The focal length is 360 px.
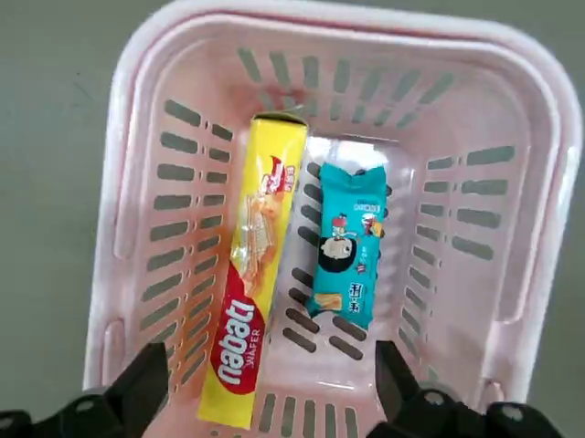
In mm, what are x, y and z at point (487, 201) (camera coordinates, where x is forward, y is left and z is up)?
(182, -100, 10)

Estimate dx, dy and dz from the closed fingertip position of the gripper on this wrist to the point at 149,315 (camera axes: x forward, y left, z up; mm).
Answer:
(39, 71, 2)

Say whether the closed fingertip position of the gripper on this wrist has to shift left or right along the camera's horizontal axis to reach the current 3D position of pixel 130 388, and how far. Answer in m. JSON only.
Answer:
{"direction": "left", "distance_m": 0.042}

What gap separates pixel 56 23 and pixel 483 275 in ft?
1.26

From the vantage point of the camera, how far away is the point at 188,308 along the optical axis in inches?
9.85

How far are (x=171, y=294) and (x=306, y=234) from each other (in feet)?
0.42

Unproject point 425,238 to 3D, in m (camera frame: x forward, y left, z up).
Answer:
(0.258, -0.096, -0.013)

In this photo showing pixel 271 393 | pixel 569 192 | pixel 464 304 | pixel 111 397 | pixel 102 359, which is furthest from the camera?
pixel 271 393

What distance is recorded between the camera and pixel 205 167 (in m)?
0.24

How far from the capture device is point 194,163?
0.22m

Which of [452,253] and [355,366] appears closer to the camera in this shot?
[452,253]

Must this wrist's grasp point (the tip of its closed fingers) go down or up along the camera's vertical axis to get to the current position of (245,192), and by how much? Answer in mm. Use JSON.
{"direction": "up", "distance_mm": 72}

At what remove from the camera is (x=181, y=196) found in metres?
0.21

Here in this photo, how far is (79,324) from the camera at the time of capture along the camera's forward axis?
0.33 metres

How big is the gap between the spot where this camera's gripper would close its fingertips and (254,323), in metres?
0.06

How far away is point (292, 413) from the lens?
28.5 cm

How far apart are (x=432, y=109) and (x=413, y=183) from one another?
3.38 inches

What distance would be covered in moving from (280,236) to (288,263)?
0.10 metres

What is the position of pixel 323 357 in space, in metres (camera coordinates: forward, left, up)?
(0.313, -0.026, -0.121)

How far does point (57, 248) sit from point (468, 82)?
0.35 m

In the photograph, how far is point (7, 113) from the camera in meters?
0.31

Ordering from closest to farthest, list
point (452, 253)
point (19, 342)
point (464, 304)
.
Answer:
point (464, 304), point (452, 253), point (19, 342)

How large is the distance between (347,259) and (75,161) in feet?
0.83

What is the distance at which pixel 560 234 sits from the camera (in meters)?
0.15

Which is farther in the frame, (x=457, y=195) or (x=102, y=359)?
(x=457, y=195)

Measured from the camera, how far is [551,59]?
5.49 inches

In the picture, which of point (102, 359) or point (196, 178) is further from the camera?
point (196, 178)
